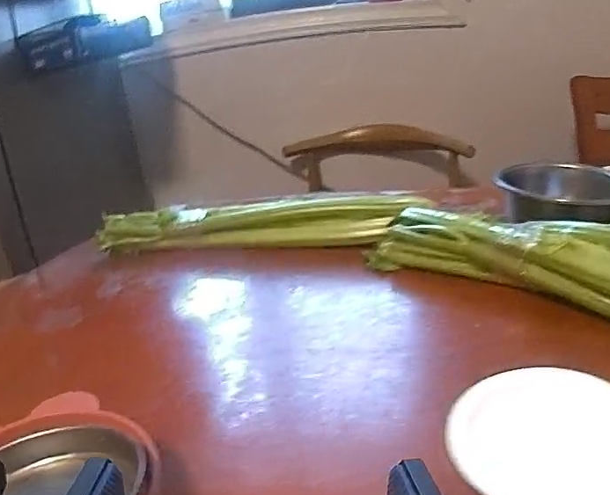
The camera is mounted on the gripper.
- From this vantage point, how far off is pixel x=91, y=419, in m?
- Roughly 0.297 m from the viewpoint.
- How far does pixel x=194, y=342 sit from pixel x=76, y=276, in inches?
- Straight line: 10.1 in.
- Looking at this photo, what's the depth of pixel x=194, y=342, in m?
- The camera is 0.450 m from pixel x=194, y=342.
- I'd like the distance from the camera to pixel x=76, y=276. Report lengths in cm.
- 62.2 cm, roughly.
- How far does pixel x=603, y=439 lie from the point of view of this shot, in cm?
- I'd say 22.7 cm.
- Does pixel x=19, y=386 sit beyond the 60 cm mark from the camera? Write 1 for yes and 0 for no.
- 0
